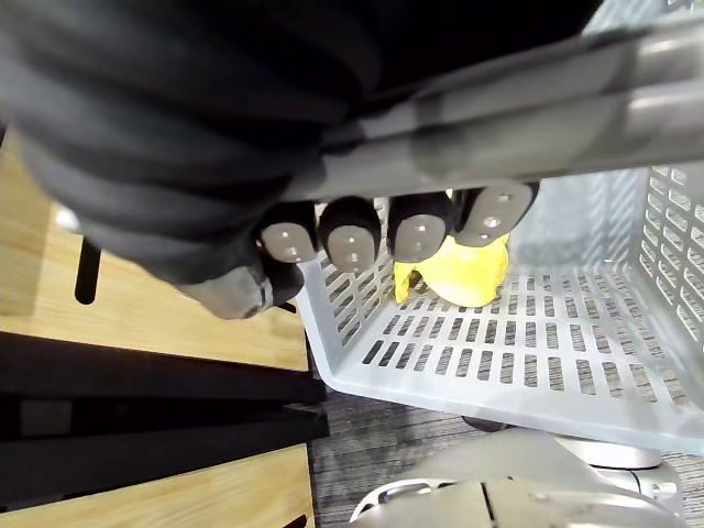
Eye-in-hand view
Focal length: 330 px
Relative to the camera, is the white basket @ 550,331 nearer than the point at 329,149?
No.
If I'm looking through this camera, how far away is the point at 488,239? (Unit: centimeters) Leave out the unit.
9.6
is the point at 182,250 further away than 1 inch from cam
Yes.
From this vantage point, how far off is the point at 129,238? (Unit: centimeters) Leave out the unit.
6.4
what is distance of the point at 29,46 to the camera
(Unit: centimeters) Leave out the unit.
3.8
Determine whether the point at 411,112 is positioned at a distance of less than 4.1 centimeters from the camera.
No.
